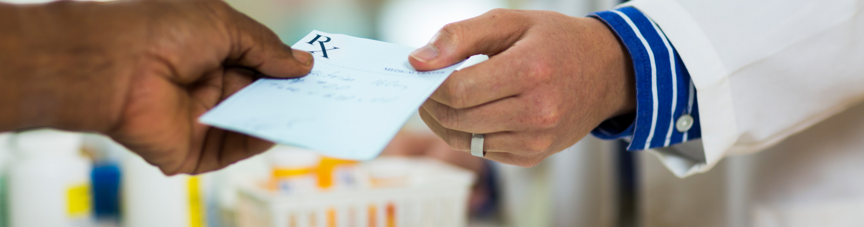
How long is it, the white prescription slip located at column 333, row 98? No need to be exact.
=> About 16 cm.
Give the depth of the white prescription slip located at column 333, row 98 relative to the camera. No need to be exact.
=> About 33 cm.
